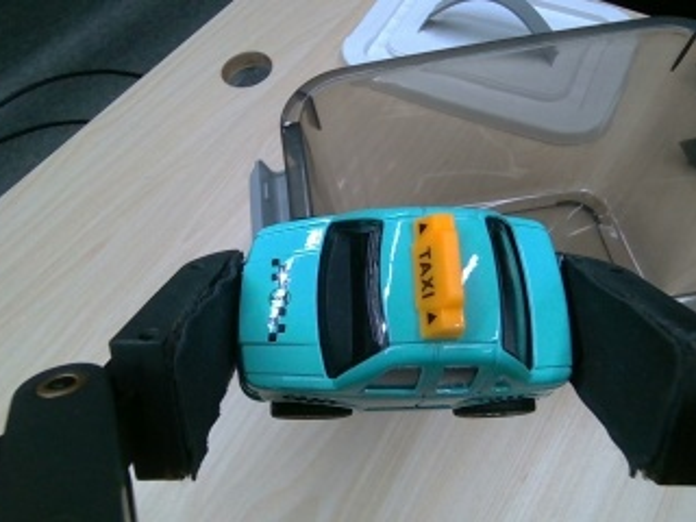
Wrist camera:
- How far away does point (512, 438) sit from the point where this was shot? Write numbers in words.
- two hundred eighty millimetres
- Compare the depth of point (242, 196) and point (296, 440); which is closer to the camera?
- point (296, 440)
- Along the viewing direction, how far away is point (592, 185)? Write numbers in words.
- three hundred fifty-five millimetres
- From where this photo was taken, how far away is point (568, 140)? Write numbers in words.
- three hundred seventeen millimetres
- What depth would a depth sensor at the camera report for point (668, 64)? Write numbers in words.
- two hundred fifty-nine millimetres
